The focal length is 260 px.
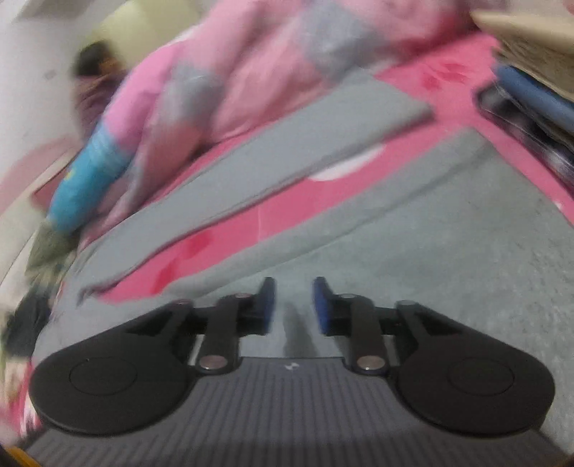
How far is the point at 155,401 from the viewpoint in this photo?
0.040m

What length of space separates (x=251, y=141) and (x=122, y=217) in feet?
1.440

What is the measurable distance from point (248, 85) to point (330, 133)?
312 mm

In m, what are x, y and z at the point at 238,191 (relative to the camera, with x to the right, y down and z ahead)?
(-0.073, -0.041, 0.367)

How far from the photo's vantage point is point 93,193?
2.048 ft

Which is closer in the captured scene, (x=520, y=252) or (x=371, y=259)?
(x=520, y=252)

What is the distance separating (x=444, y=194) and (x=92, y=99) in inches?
46.96

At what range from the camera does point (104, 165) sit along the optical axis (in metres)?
0.582

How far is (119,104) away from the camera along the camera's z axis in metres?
0.572

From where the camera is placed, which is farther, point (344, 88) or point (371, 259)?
point (344, 88)

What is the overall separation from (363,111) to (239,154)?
9.19 inches

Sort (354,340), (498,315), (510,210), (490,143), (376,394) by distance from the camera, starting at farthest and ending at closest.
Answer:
(490,143) > (510,210) > (498,315) > (354,340) > (376,394)

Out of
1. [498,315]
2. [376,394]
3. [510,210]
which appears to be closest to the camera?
[376,394]

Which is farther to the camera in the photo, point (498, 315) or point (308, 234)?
point (308, 234)

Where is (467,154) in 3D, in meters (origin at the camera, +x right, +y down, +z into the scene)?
(0.133, -0.050, 0.165)

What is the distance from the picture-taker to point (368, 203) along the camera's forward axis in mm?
196

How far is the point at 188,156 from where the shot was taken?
64.8 centimetres

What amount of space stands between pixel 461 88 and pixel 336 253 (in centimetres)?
28.3

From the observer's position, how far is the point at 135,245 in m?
0.451

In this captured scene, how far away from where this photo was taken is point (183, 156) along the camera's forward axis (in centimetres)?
63.4

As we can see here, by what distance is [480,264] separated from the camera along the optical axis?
0.120 meters

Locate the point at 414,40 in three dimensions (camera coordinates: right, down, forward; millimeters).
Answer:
(234, -341, 382)

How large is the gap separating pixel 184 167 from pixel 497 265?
0.691 meters
